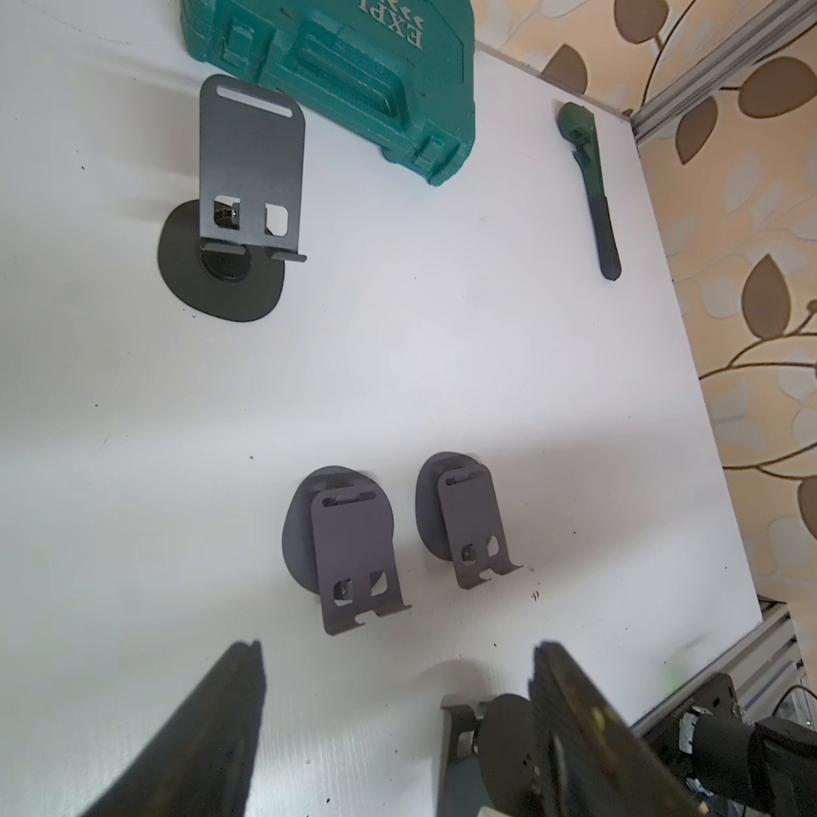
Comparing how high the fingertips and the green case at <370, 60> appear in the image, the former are lower.
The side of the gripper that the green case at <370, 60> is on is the left.
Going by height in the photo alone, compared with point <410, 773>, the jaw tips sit higher.
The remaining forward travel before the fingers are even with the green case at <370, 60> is 39.0 centimeters.
